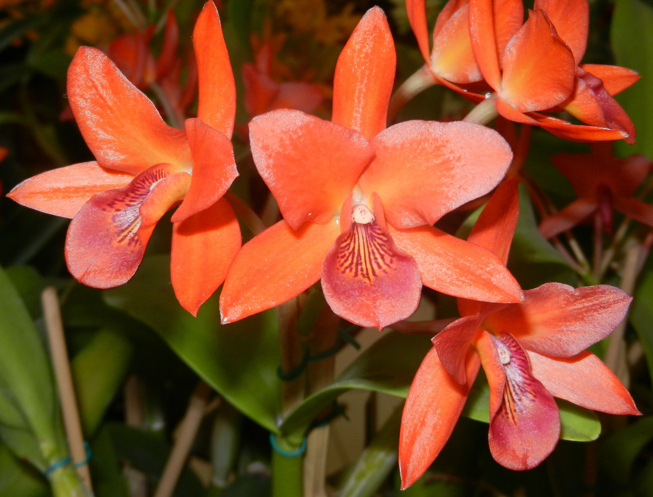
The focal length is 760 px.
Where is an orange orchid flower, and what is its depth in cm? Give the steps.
Position in the image: (366, 200)
Edges: (233, 320), (390, 33)
Apparent size = √((390 − 233)² + (320 − 33)²) = 327 px
Actual size ≈ 7.6 cm
Depth = focal length × actual size / apparent size = 760 × 7.6 / 327 = 17.7 cm
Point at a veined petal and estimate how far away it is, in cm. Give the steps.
Position in the image: (433, 168)
Edges: (362, 187), (509, 148)
Apparent size = √((509 − 362)² + (187 − 148)²) = 152 px
Actual size ≈ 3.5 cm
Depth = focal length × actual size / apparent size = 760 × 3.5 / 152 = 17.5 cm
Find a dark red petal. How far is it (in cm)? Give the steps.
Position in the image: (562, 317)
Edges: (491, 327), (627, 308)
Apparent size = √((627 − 491)² + (327 − 308)²) = 137 px
Actual size ≈ 3.4 cm
Depth = focal length × actual size / apparent size = 760 × 3.4 / 137 = 18.9 cm
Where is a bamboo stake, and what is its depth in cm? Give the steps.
Position in the image: (65, 384)
Edges: (47, 288), (88, 490)
Apparent size = √((88 − 47)² + (490 − 288)²) = 206 px
Actual size ≈ 6.7 cm
Depth = focal length × actual size / apparent size = 760 × 6.7 / 206 = 24.7 cm
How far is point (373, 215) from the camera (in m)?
0.18
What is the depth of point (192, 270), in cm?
18.5
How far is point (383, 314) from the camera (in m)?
0.17
